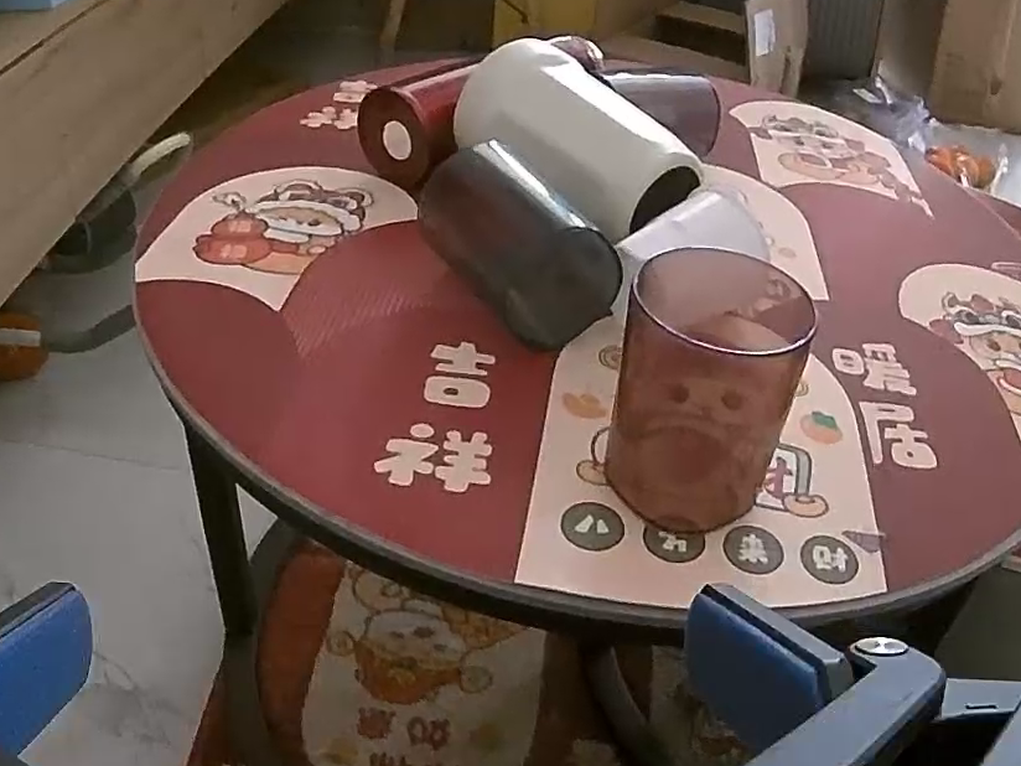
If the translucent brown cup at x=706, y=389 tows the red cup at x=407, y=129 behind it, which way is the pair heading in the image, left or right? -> right
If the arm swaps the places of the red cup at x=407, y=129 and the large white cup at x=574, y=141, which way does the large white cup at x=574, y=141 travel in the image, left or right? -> left
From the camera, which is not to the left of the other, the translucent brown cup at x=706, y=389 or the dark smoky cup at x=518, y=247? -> the translucent brown cup
